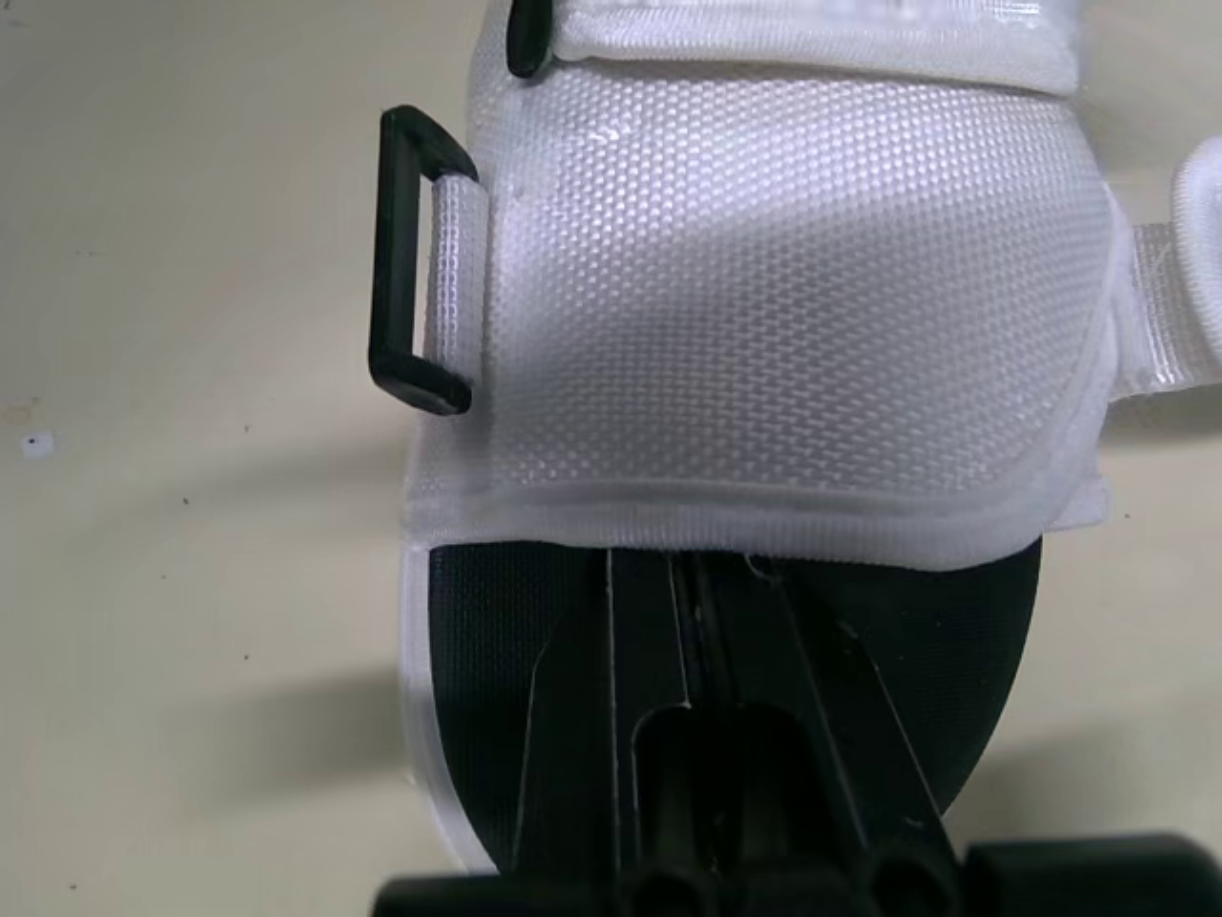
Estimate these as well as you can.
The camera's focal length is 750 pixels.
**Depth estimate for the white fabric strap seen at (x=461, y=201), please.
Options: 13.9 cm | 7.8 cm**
7.8 cm

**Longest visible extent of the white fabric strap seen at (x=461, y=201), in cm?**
2.1 cm

